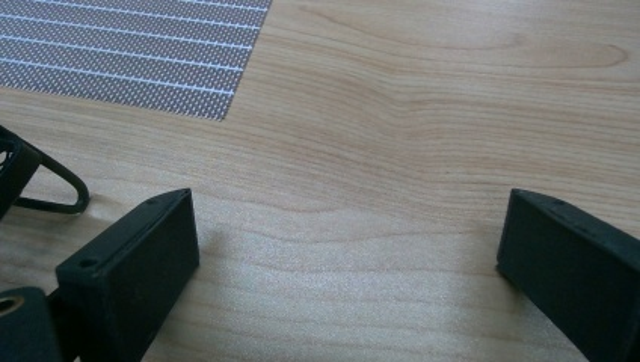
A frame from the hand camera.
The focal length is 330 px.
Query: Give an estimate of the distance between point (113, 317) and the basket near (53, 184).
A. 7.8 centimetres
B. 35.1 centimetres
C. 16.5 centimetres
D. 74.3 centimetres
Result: A
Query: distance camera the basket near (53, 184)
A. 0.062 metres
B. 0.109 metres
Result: B
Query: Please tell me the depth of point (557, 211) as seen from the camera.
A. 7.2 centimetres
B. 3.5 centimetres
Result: A
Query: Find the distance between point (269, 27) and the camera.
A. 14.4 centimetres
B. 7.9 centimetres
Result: A
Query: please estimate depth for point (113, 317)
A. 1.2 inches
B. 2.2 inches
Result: B
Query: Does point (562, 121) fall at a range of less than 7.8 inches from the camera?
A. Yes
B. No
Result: A
